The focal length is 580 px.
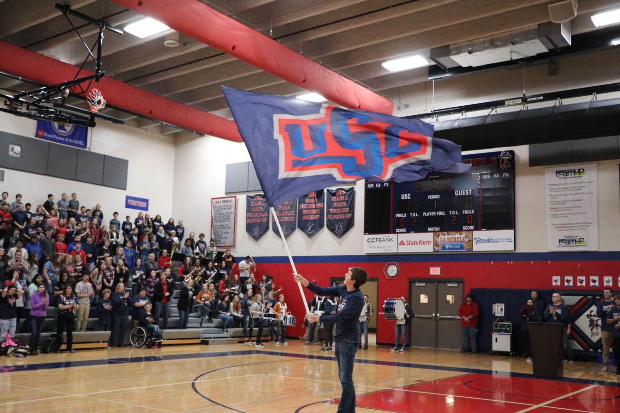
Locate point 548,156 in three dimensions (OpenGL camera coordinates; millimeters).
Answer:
(7587, 1580, -18547)

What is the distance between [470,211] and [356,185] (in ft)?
15.8

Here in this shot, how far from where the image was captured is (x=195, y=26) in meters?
13.6

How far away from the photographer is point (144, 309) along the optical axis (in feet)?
56.1

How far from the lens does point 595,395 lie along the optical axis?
34.6 feet

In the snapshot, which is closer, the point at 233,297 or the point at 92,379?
the point at 92,379

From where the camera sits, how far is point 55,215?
19.6 meters

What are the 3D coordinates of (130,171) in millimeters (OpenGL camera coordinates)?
(-7828, 1522, -25453)

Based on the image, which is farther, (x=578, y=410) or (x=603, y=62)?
(x=603, y=62)

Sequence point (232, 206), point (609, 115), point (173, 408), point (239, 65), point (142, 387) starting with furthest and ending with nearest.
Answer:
point (232, 206) → point (239, 65) → point (609, 115) → point (142, 387) → point (173, 408)

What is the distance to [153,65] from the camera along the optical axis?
20031mm

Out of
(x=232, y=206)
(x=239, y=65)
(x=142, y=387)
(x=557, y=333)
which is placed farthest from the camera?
(x=232, y=206)

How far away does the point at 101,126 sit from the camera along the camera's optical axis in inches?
960

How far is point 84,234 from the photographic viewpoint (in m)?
19.5

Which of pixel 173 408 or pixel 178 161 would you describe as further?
pixel 178 161

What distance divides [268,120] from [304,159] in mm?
700

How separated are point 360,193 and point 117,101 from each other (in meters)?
9.31

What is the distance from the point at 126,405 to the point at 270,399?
217cm

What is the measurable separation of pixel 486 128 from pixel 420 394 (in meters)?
9.97

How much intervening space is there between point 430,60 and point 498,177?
14.7ft

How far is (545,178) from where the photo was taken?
18578 mm

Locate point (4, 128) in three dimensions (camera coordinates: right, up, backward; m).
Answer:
(-10.99, 2.81, -20.95)

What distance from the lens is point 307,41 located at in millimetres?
17625
